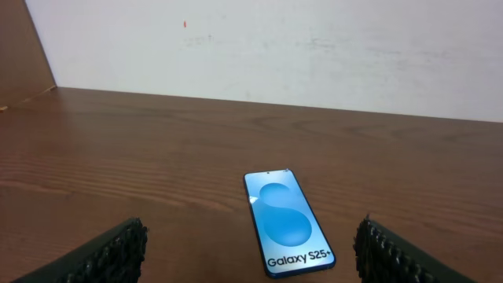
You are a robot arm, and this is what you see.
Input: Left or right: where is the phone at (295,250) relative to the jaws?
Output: Right
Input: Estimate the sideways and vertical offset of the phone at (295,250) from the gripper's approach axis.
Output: Right by 0.046 m, down by 0.149 m
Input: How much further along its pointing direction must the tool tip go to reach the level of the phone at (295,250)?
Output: ~0.121 m
